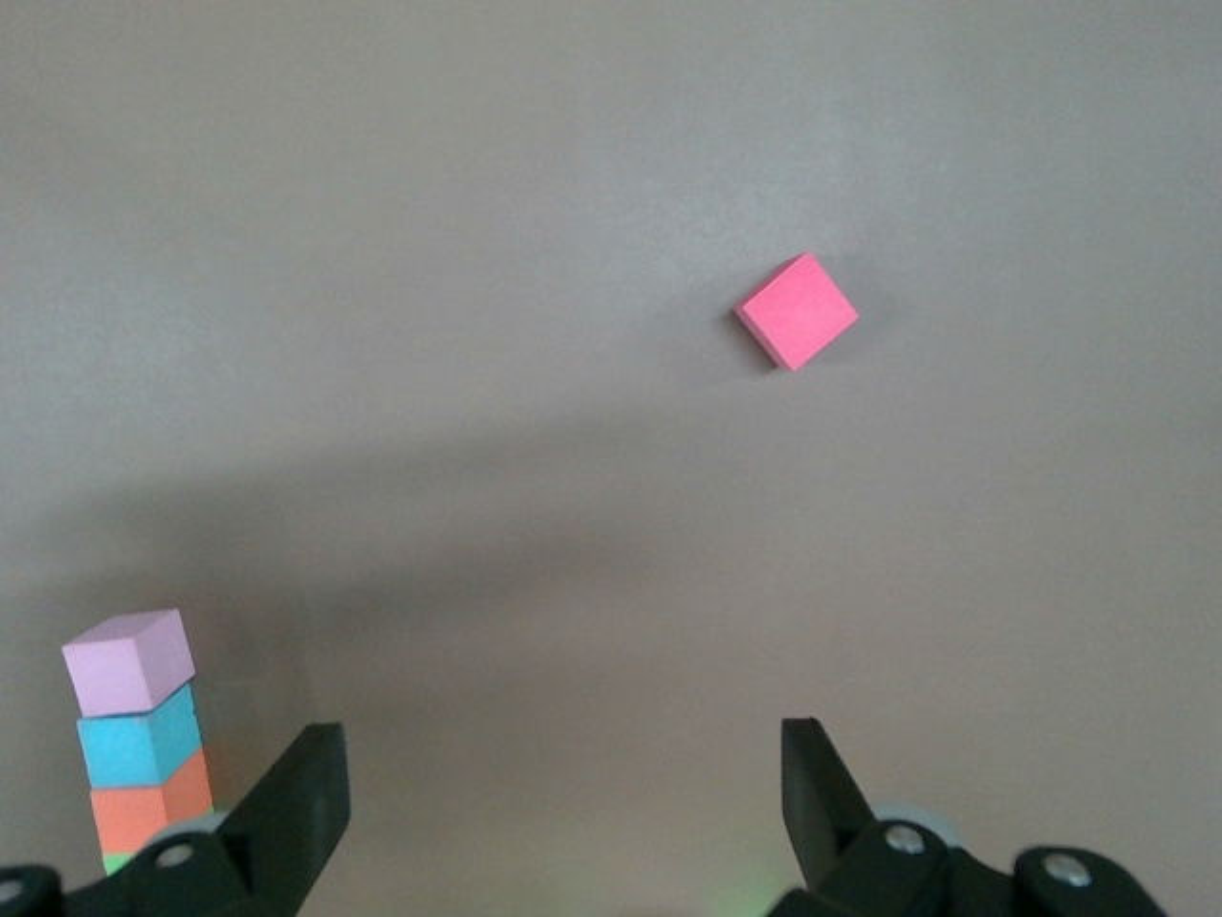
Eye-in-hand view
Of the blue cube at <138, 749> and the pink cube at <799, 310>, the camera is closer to the pink cube.
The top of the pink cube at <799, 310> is 0.060m above the table.
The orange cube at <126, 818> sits 0.604m from the camera.
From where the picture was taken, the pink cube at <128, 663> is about 0.582m away.
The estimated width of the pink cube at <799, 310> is 0.064m.
